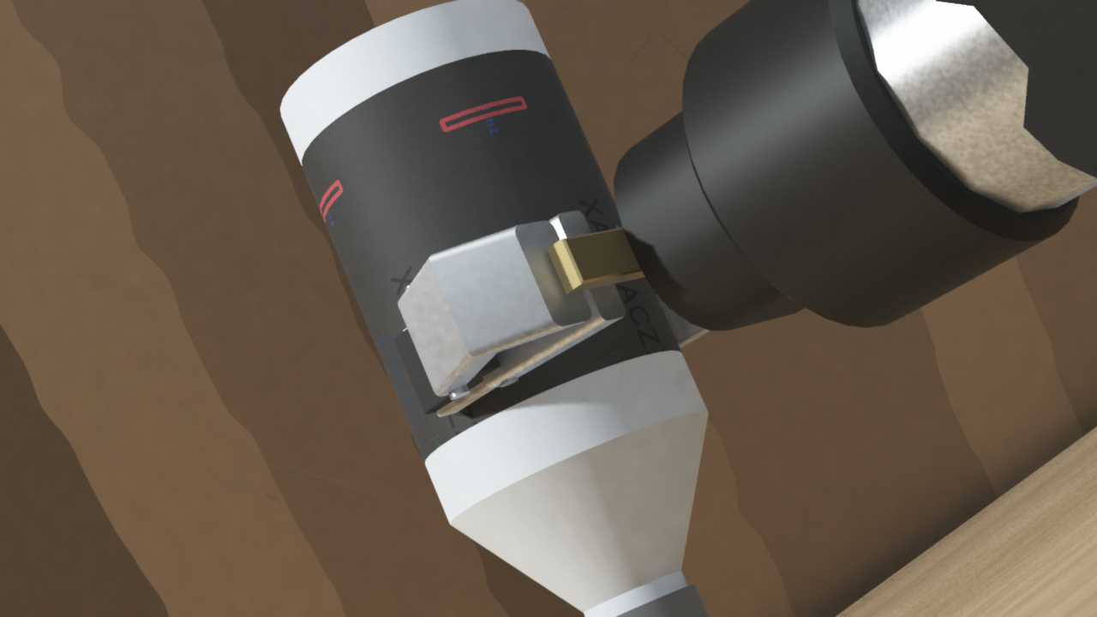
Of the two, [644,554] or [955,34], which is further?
[644,554]

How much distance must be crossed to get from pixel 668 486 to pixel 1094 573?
247mm

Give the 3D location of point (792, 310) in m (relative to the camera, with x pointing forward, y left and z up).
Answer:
(0.422, -0.055, 0.000)

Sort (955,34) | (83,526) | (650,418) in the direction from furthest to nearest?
1. (83,526)
2. (650,418)
3. (955,34)

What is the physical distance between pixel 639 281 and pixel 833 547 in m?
0.257

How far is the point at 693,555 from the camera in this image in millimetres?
657

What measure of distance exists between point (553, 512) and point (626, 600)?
0.029 metres

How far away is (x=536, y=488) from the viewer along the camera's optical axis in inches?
17.14

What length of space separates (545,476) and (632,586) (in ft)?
0.121

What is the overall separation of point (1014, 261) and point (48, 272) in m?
0.357

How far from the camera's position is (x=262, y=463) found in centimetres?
58.3

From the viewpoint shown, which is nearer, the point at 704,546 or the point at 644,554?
the point at 644,554

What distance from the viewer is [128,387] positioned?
1.843 feet

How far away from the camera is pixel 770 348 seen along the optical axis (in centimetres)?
66.2

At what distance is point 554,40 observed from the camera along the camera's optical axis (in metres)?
0.612

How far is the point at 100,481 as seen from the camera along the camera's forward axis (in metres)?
0.561

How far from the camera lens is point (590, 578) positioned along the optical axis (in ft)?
1.464

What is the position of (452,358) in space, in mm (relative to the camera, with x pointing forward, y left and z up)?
(392, 20, -10)

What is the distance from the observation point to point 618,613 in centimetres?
44.8

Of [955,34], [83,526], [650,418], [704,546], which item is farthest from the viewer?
[704,546]

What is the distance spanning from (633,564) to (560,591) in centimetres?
2.1

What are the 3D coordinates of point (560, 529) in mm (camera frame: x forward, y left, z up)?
(440, -3, -52)
